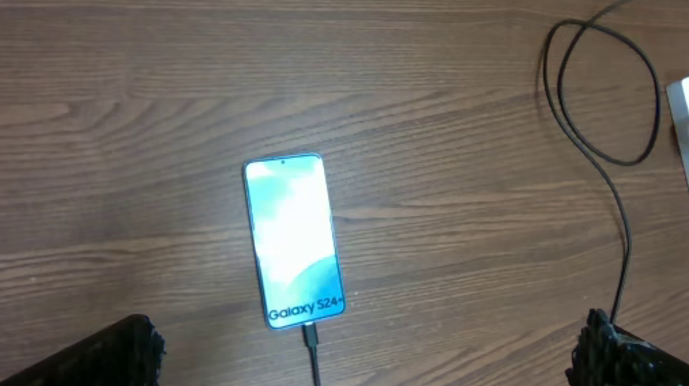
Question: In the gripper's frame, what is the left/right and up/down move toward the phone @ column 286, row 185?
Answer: 0.084 meters left / 0.115 meters down

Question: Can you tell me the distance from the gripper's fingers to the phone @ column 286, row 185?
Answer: 0.340 meters

